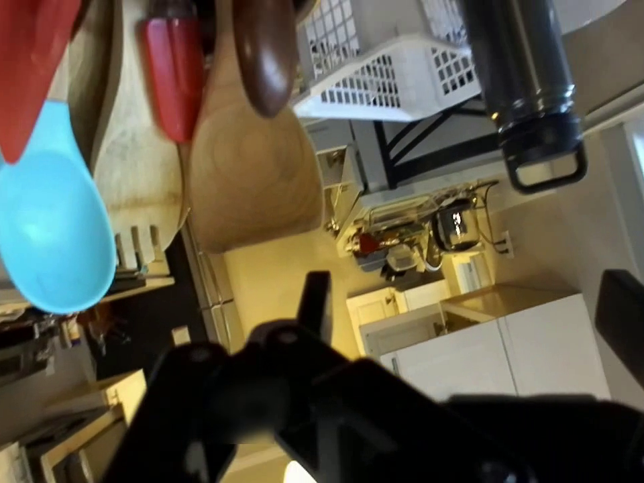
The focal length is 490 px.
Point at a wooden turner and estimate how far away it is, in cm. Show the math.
Position in the image: (134, 158)
Edges: (112, 43), (153, 259)
Size in the image = sqrt((153 - 112)^2 + (259 - 43)^2) = 220 px
Actual size ≈ 12.7 cm
Depth = focal length * actual size / size in the image = 490 * 12.7 / 220 = 28.3 cm
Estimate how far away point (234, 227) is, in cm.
33.0
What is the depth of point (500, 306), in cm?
193.8
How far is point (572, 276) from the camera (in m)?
1.750
